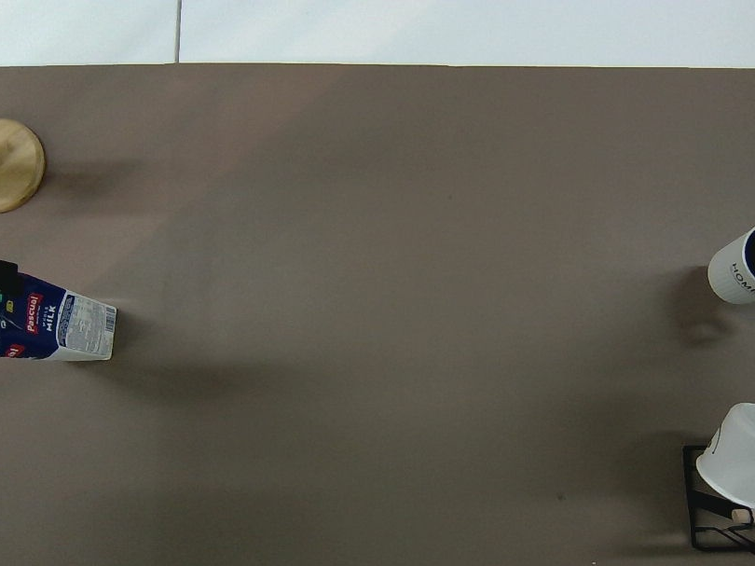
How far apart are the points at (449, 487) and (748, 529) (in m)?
0.389
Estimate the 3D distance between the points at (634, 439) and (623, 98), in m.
0.470
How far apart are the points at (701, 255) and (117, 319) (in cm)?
79.1
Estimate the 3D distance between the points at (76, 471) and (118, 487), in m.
0.061
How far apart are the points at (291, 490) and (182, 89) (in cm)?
57.2
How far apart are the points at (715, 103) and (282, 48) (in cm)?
61.2
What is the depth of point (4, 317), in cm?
66.7
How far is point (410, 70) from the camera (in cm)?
89.8
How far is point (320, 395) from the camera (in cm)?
84.8
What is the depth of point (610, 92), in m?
0.888
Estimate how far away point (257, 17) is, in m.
0.912
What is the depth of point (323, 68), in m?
0.893
